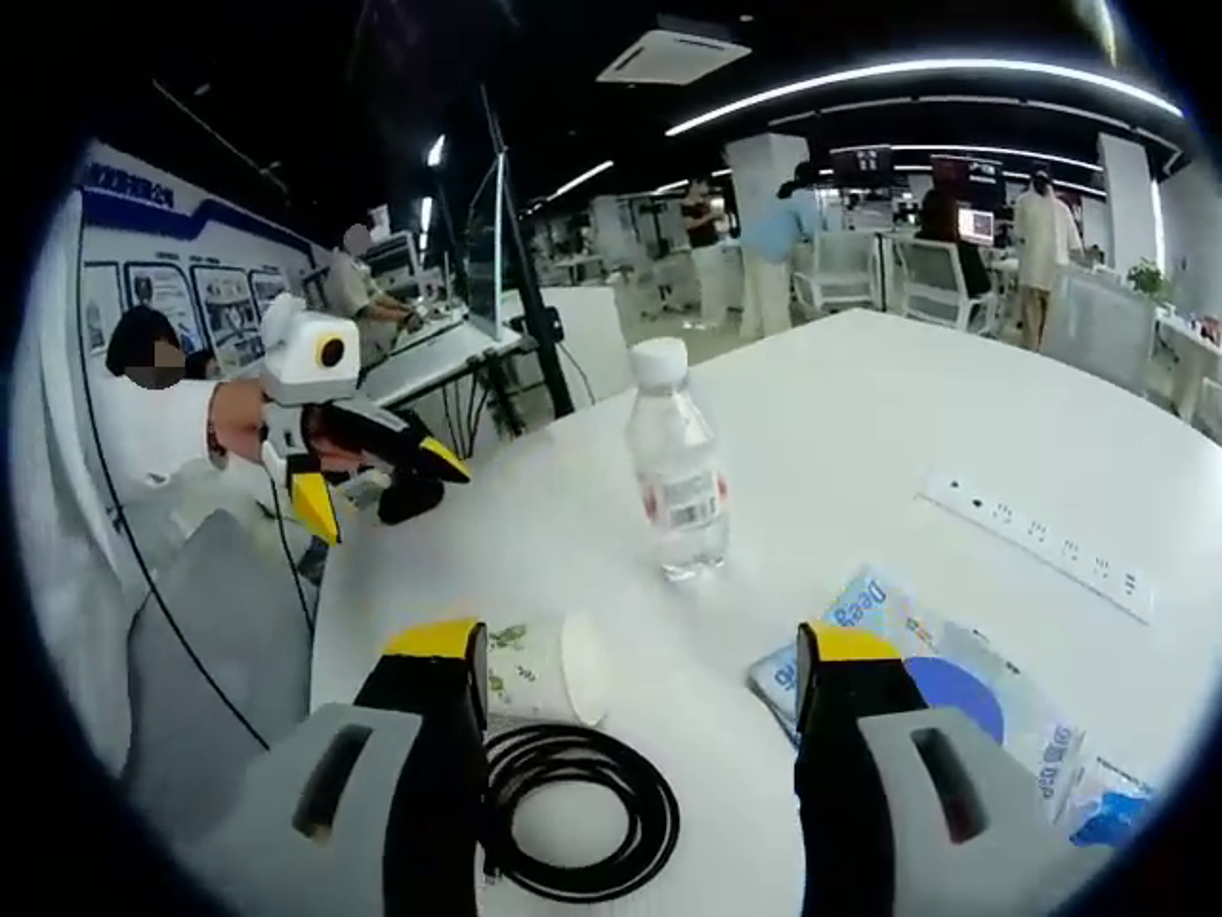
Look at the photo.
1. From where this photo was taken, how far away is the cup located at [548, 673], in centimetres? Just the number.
17.9
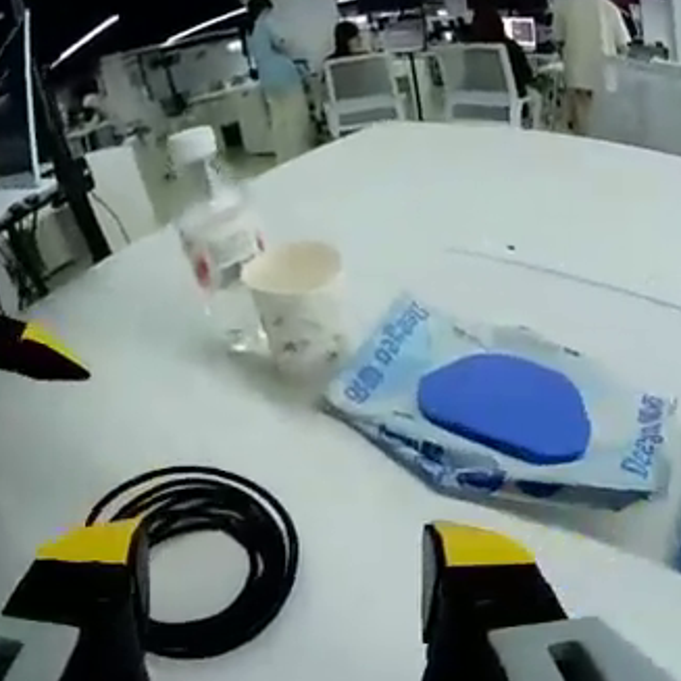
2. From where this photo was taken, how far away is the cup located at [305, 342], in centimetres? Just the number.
28.3
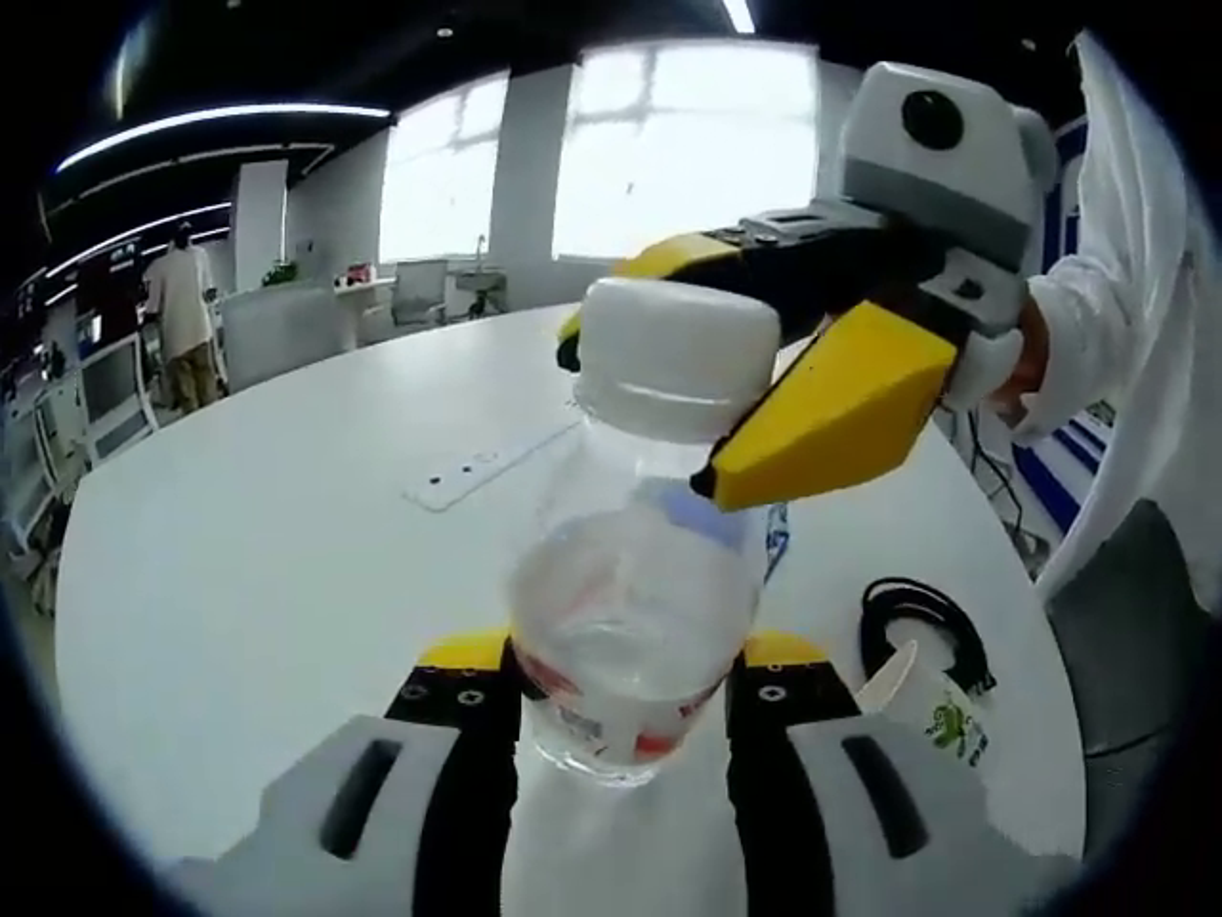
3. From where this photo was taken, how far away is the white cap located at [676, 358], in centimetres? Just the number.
5.4
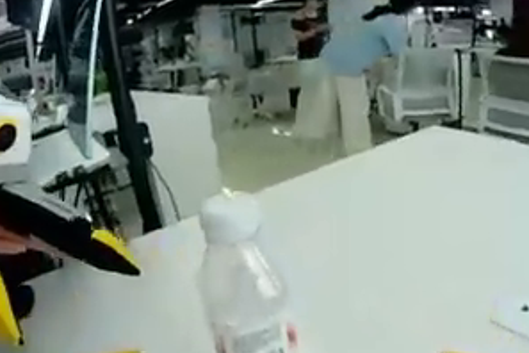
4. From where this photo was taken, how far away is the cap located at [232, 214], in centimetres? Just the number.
19.7
